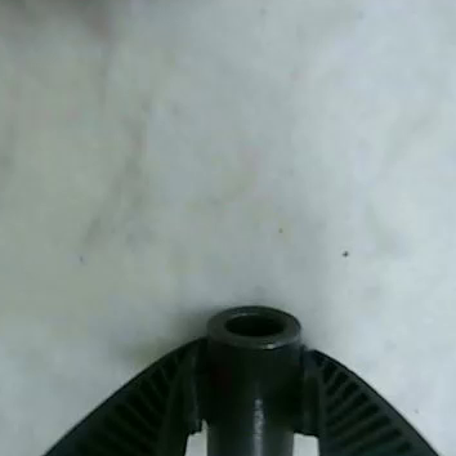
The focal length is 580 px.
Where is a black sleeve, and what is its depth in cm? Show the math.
Location: (253, 418)
Opposite edges: (205, 401), (304, 403)
Span in the image = √((304 - 205)² + (403 - 401)²) = 99 px
Physical span ≈ 1.9 cm
Depth = focal length · physical span / span in the image = 580 · 1.9 / 99 = 11.1 cm
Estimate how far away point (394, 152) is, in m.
0.11
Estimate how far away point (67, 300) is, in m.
0.12
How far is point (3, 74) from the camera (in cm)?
10.3
